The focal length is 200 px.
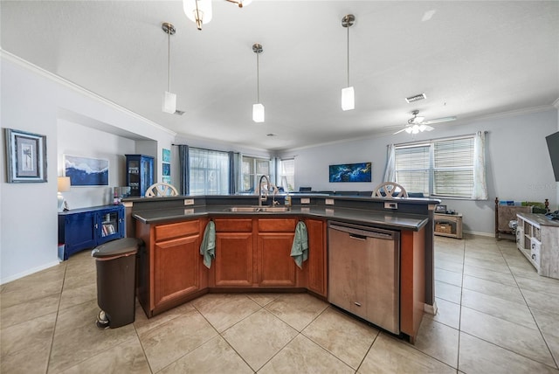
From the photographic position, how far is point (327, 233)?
1.87 meters

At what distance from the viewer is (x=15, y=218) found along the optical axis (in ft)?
7.87

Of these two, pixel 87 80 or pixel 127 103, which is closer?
pixel 87 80

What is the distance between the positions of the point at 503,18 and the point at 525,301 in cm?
263

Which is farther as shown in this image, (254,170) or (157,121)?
(254,170)

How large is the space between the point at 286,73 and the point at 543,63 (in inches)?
117

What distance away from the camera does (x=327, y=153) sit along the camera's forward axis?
688 centimetres

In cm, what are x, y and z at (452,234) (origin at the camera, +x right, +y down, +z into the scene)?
(370, 101, 419)

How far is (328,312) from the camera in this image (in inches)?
71.3

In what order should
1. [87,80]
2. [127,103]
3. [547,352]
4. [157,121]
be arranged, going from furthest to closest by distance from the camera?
1. [157,121]
2. [127,103]
3. [87,80]
4. [547,352]

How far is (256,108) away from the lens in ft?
6.96

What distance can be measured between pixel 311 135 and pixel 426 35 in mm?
4013

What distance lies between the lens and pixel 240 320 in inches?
66.8

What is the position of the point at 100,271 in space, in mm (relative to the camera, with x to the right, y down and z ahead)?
(-1445, 679, 1583)

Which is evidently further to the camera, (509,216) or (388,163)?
(388,163)

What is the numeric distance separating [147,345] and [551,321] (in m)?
3.27

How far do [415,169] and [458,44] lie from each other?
147 inches

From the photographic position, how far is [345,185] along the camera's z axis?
21.2 ft

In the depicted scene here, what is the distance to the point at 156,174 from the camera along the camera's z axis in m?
4.75

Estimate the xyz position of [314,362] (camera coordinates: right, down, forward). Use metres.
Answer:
(0.23, 1.16, 1.30)

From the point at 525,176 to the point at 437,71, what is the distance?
3.41 m

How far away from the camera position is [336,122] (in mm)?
4602

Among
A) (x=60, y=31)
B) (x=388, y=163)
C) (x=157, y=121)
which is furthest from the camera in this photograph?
(x=388, y=163)
